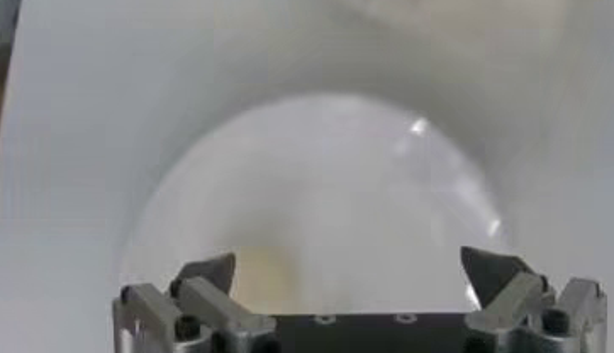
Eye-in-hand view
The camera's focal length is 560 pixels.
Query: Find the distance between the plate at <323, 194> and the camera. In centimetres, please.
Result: 44.4 centimetres
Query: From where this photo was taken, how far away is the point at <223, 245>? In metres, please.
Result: 0.428 metres
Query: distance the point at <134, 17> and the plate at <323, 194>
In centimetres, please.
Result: 19.5 centimetres
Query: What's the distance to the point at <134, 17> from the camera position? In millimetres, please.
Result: 410 millimetres
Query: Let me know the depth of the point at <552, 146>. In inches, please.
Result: 19.4 inches
